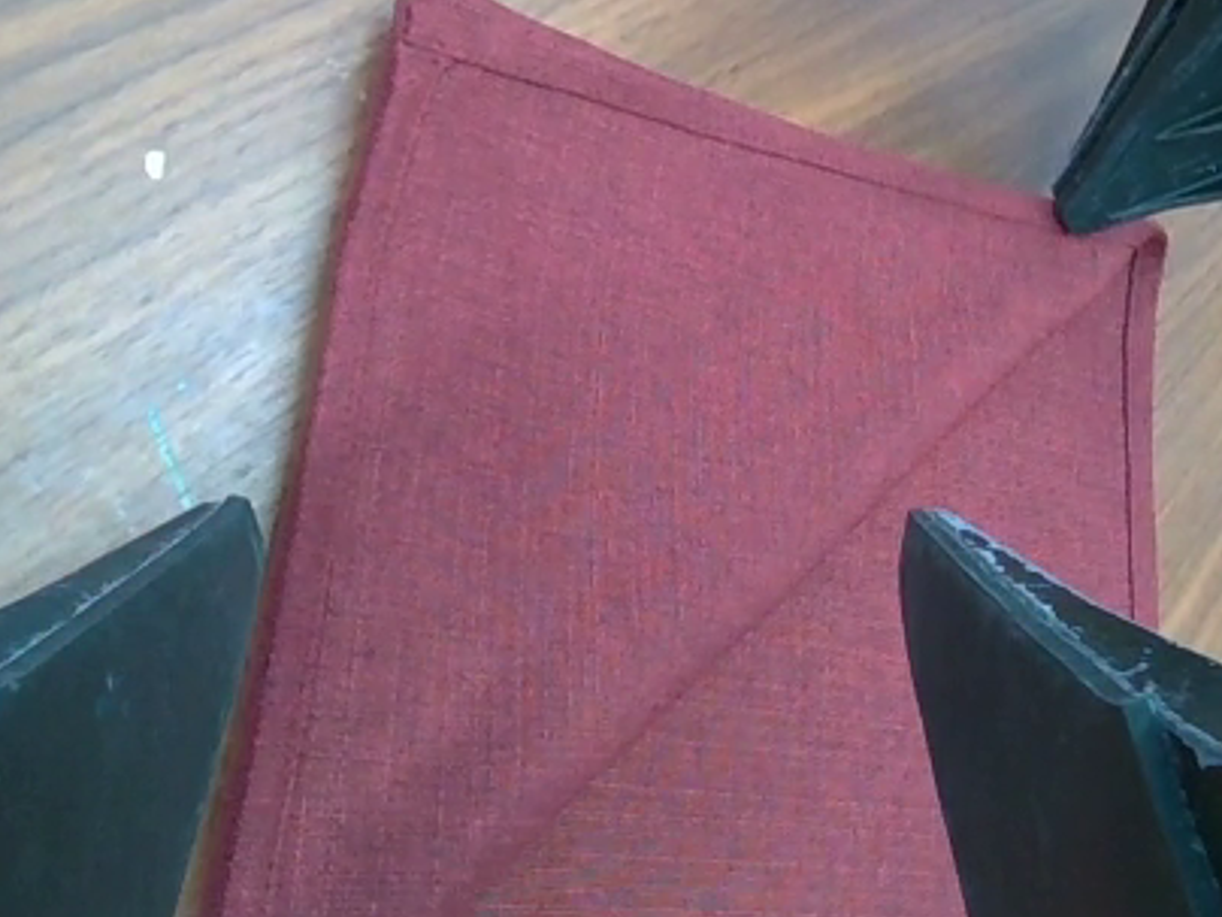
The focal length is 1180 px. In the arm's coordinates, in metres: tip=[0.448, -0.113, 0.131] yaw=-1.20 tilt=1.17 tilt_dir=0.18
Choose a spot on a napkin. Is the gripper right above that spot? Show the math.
Napkin: at (682, 603)
Going straight down, the gripper lands at: (380, 596)
Error right in the image ≈ 0.071 m
Error up in the image ≈ 0.001 m
Image right, in the arm's axes = (cos(yaw), sin(yaw)) = (cos(-1.20), sin(-1.20)) = (0.362, -0.932)
Image up, in the arm's axes = (-sin(yaw), cos(yaw)) = (0.932, 0.362)
Move = error right * image right + error up * image up = 0.071 * (0.362, -0.932) + 0.001 * (0.932, 0.362) = (0.027, -0.066) m
Goal = tip + move = (0.448, -0.113) + (0.027, -0.066) = (0.475, -0.179) m
Distance to move = sqrt(0.027^2 + (-0.066)^2) = 0.071 m
Lined up (within 0.02 m)? 0.071 >= 0.02, so no
